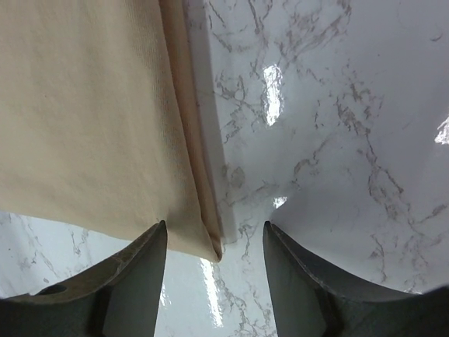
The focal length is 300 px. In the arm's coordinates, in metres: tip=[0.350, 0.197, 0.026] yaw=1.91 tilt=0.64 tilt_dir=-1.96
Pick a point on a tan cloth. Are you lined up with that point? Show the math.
Tan cloth: at (85, 139)
Spot straight below the gripper: (228, 215)
Gap right in the picture ≈ -0.081 m
Gap up in the picture ≈ 0.035 m
Picture right, in the arm's axes = (cos(yaw), sin(yaw)) = (cos(1.91), sin(1.91)) = (-0.333, 0.943)
Picture up, in the arm's axes = (-sin(yaw), cos(yaw)) = (-0.943, -0.333)
Move = gap right × picture right + gap up × picture up = -0.081 × (-0.333, 0.943) + 0.035 × (-0.943, -0.333) = (-0.006, -0.088) m
New position = tip + move = (0.350, 0.197) + (-0.006, -0.088) = (0.344, 0.109) m
Distance to move = √((-0.006)² + (-0.088)²) = 0.088 m
Lined up (within 0.02 m)? 0.088 ≥ 0.02, so no
